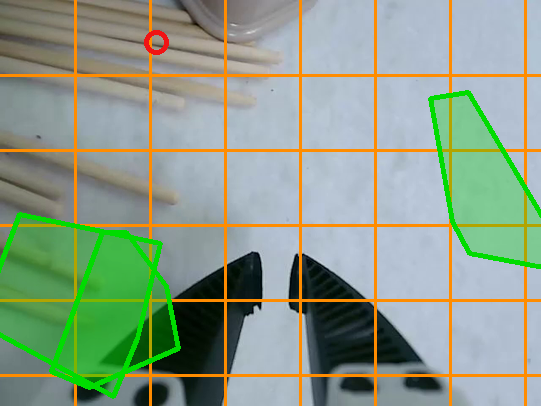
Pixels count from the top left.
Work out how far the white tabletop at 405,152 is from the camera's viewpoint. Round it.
25 centimetres.
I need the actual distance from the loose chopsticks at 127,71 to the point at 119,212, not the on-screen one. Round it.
7 centimetres.
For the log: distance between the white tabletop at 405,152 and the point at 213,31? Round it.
14 centimetres.
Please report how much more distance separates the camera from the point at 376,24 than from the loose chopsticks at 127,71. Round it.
6 centimetres.
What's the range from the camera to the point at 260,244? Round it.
21 centimetres.
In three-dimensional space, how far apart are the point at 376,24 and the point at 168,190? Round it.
17 centimetres.
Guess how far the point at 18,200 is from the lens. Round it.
18 centimetres.
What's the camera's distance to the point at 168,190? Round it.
20 centimetres.
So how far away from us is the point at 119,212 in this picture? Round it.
19 centimetres.
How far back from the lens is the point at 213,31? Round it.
20 centimetres.
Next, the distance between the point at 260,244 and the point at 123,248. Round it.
7 centimetres.
